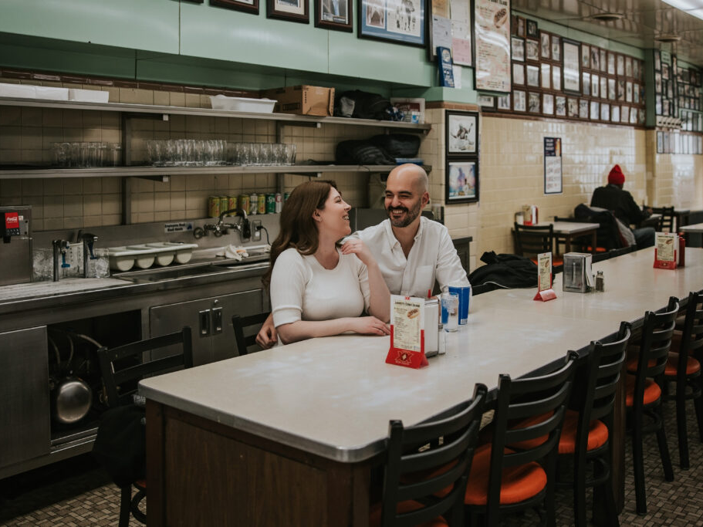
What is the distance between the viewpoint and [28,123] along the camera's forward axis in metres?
4.54

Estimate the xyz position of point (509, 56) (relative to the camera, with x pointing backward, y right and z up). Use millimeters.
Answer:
(-8059, 1711, 2237)

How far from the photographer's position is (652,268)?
5325 millimetres

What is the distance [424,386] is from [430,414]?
278 mm

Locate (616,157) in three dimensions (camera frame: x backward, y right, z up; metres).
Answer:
(-11.78, 4.20, 1.67)

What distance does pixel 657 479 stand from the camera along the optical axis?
3.94 m

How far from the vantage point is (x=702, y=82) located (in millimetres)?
14906

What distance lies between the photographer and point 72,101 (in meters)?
4.22

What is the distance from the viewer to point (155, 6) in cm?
470

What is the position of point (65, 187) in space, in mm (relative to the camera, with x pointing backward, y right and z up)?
(-4751, -1813, 480)

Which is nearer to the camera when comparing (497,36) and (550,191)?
(497,36)

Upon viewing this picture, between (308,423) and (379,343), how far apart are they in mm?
1021

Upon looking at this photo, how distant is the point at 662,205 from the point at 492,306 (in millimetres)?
10319

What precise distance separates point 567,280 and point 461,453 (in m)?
2.45

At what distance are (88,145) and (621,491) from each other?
3.51 meters

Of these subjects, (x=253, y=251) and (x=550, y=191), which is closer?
(x=253, y=251)

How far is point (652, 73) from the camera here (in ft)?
41.1

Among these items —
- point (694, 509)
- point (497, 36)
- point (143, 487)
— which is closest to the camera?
point (143, 487)

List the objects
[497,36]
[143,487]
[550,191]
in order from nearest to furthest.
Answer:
1. [143,487]
2. [497,36]
3. [550,191]

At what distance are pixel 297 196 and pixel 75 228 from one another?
6.70 ft

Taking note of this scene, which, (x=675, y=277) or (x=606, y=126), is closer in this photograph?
(x=675, y=277)

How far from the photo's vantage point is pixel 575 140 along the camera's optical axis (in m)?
10.5

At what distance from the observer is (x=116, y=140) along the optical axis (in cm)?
499
